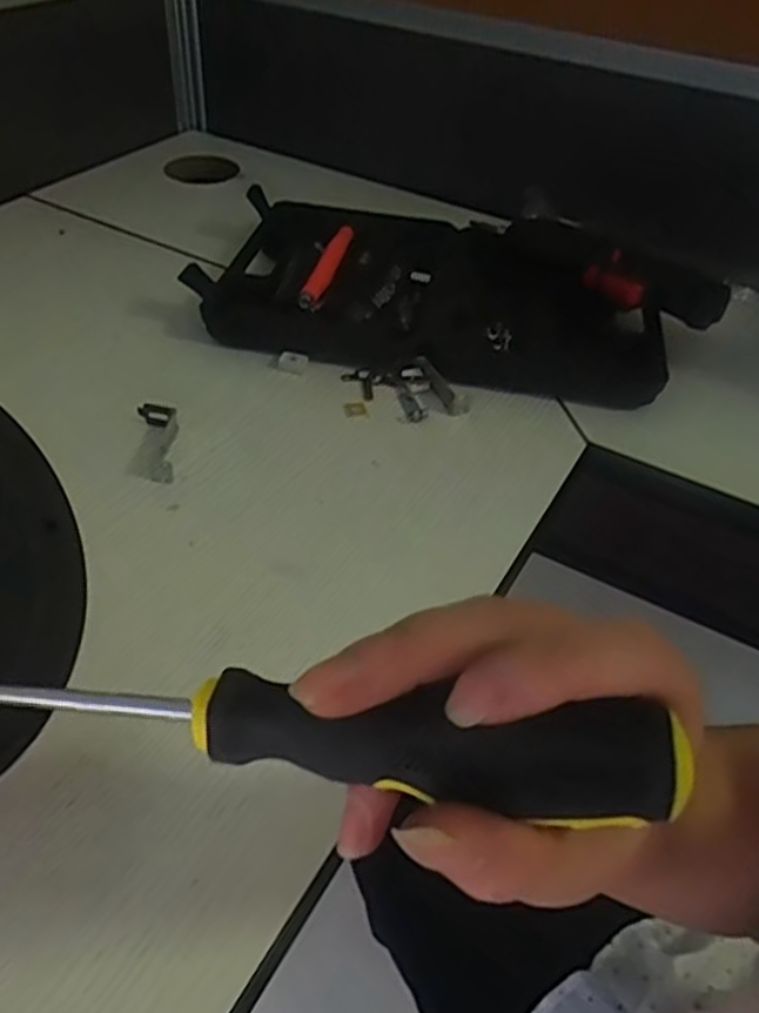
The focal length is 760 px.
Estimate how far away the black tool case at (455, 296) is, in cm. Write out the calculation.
Edge pixels: (240, 251), (718, 323)
Actual size ≈ 37.9 cm
Size in pixels = sqrt((718 - 240)^2 + (323 - 251)^2) = 483 px
Distance from the camera = focal length * actual size / size in pixels = 760 * 37.9 / 483 = 59.6 cm
